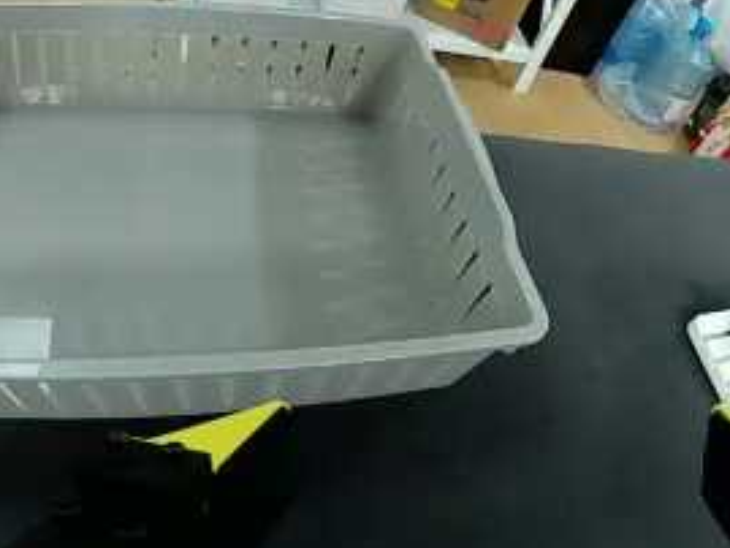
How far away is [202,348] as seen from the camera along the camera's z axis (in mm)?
293

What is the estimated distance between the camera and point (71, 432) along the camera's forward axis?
0.247 m

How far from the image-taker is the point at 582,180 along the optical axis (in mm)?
442

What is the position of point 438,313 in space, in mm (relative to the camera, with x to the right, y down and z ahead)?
(42, 23, 329)

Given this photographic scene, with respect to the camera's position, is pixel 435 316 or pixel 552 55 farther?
pixel 552 55

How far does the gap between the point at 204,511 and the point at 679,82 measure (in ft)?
7.055

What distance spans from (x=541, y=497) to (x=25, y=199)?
341 millimetres

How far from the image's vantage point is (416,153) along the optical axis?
1.173ft

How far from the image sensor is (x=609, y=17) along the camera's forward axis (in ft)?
5.830

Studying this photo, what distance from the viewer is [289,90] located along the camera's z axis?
15.23 inches

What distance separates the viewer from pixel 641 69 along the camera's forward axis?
73.91 inches

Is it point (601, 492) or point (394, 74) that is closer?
point (601, 492)

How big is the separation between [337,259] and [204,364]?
0.139 meters

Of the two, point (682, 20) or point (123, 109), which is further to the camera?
point (682, 20)

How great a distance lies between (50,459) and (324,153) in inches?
10.28

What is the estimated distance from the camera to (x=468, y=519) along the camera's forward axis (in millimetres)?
265

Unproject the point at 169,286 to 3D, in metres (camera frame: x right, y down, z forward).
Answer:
(-0.110, 0.009, 0.307)
